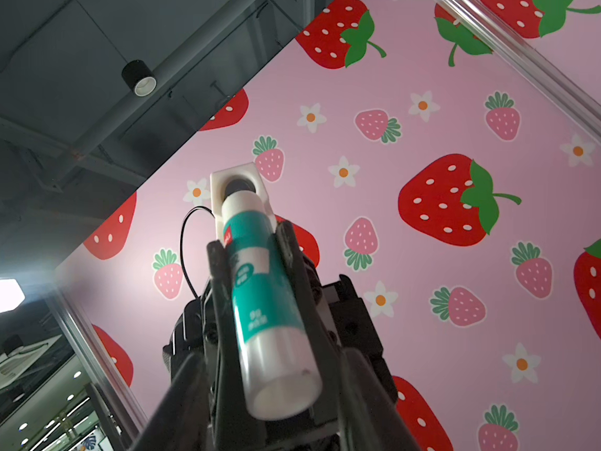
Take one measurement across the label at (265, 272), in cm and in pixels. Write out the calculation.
Real span: about 1.6 cm
Edge pixels: (233, 282), (283, 267)
Apparent span = sqrt((283 - 233)^2 + (282 - 267)^2) = 52 px
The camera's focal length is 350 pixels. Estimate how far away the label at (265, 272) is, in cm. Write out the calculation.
Depth = focal length * real span / apparent span = 350 * 1.6 / 52 = 10.8 cm
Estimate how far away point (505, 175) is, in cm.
67.5
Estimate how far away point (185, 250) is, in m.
0.723
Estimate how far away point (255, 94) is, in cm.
76.4
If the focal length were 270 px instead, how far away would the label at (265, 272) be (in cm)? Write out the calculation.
Depth = focal length * real span / apparent span = 270 * 1.6 / 52 = 8.3 cm
